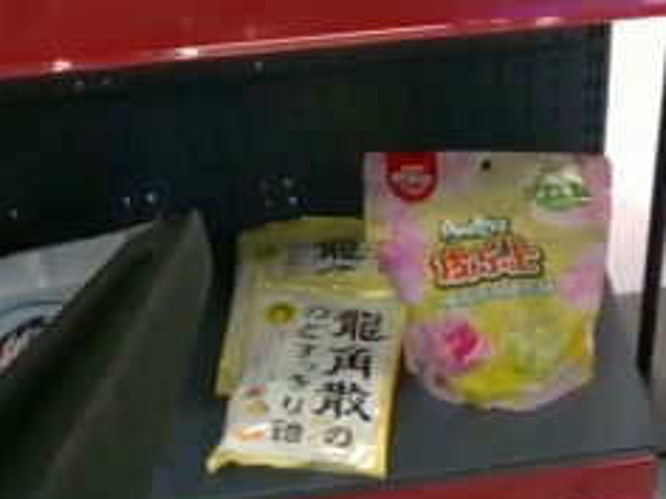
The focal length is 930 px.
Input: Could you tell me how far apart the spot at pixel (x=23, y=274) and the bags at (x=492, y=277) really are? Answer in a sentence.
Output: The distance separating the spot at pixel (x=23, y=274) and the bags at (x=492, y=277) is roughly 39.8 centimeters.
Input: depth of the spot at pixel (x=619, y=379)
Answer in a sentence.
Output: The spot at pixel (x=619, y=379) lies at roughly 70.6 centimeters from the camera.
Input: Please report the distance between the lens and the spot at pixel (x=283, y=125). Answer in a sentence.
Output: The distance between the camera and the spot at pixel (x=283, y=125) comes out to 81.9 centimeters.
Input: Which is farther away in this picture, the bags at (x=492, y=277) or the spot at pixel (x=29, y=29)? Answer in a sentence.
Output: Comparing the bags at (x=492, y=277) with the spot at pixel (x=29, y=29), the object at greater depth is the bags at (x=492, y=277).
